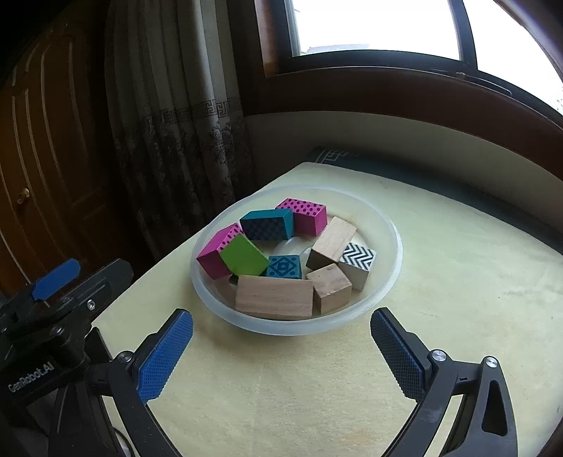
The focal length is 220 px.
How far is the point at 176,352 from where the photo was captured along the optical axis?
0.083m

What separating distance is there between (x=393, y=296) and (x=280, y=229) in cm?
13.2

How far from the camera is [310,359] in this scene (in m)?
0.142

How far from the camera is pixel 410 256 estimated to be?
20.3 cm

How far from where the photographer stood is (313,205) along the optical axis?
23.9 cm

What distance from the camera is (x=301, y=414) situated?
11.0 centimetres

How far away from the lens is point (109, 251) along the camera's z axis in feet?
2.218

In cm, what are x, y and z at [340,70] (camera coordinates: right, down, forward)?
(12.3, -36.9, 33.7)

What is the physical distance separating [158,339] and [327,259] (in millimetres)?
144

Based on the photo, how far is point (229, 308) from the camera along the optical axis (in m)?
0.154

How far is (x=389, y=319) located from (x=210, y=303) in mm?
130

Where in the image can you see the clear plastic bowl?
(394,243)

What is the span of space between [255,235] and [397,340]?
7.49 inches

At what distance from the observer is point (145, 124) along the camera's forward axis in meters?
0.476

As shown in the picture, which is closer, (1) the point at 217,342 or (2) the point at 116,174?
(1) the point at 217,342

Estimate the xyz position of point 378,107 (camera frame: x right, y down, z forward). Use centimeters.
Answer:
(19.5, -27.9, 34.7)

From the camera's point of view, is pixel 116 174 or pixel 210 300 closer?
pixel 210 300

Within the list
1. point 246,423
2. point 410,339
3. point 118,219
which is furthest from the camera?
point 118,219
